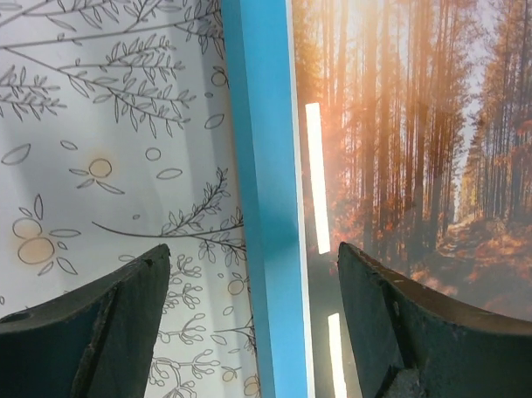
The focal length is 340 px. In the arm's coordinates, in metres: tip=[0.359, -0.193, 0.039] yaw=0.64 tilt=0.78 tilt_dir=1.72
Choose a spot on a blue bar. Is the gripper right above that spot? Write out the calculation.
Blue bar: pixel (255, 24)
Spot straight below the gripper: (229, 238)
Error right in the picture: about 0.005 m
Error up in the picture: about 0.095 m
Picture right, in the arm's axes = (cos(yaw), sin(yaw)) = (cos(0.64), sin(0.64)) = (0.802, 0.597)
Picture up, in the arm's axes = (-sin(yaw), cos(yaw)) = (-0.597, 0.802)
Move = error right * picture right + error up * picture up = 0.005 * (0.802, 0.597) + 0.095 * (-0.597, 0.802) = (-0.053, 0.079) m
New position = tip + move = (0.359, -0.193) + (-0.053, 0.079) = (0.306, -0.114) m
Length of the move = sqrt((-0.053)^2 + 0.079^2) = 0.095 m
Lined up (within 0.02 m)? 0.095 >= 0.02, so no
